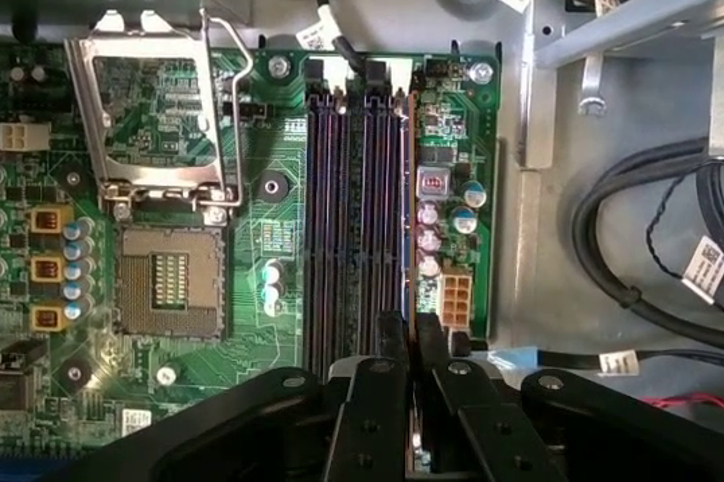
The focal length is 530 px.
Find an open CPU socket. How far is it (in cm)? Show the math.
Pixel: (170, 279)
Opposite edges: (168, 336), (172, 229)
Size in the image = √((172 − 168)² + (336 − 229)²) = 107 px
Real size ≈ 4.0 cm
Depth = focal length × real size ÷ size in the image = 530 × 4.0 ÷ 107 = 19.8 cm
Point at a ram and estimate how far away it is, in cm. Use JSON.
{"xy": [408, 214], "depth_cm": 18.8}
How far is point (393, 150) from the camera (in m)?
0.187
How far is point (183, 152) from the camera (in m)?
0.196
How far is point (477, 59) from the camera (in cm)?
19.0
